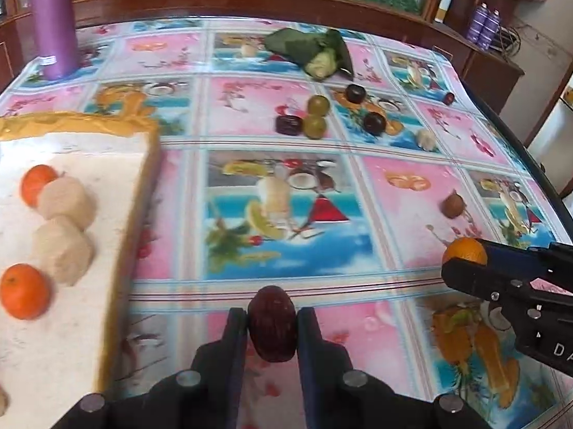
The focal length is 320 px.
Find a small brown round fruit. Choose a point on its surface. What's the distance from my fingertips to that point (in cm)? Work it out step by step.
Where the fingertips would meet: pixel (269, 318), depth ≈ 13.1 cm
Small brown round fruit: pixel (273, 316), depth ≈ 11.5 cm
Forward = object depth - fingertip depth = 11.5 - 13.1 = -1.6 cm
Right of the fingertips ≈ 0.2 cm
Down from the fingertips ≈ -0.5 cm
Distance = √(forward² + right² + down²) = √((-1.6)² + 0.2² + (-0.5)²) = 1.7 cm
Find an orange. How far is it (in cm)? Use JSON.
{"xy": [22, 286], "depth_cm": 14.4}
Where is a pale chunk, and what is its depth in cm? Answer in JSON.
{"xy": [62, 249], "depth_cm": 16.1}
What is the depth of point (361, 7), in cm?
100.4
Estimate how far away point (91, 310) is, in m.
0.169
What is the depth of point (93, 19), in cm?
89.0
